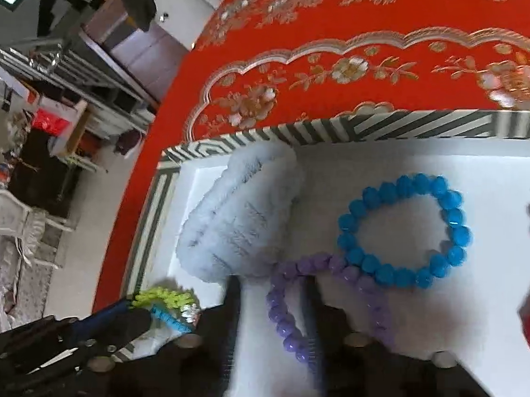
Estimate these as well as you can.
Q1. How long does the fluffy pale blue scrunchie at (239, 206) measure from end to end? No need to be exact. Say it as you would aloud.
A1. eight centimetres

Q2. The fluffy pale blue scrunchie at (239, 206) less wide than 6.1 centimetres?
A2. yes

